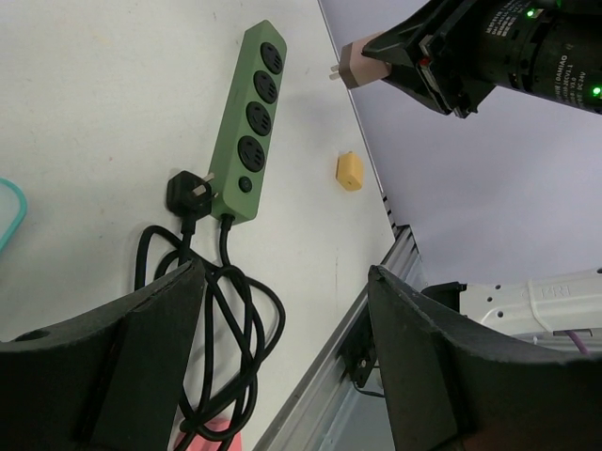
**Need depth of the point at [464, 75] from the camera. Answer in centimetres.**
27.4 cm

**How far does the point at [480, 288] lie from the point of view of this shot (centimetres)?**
45.8 cm

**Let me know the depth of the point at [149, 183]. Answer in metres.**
0.297 m

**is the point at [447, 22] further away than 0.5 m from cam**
No

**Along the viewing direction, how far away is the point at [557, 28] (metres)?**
0.206 m

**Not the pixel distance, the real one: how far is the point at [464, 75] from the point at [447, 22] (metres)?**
0.042 m

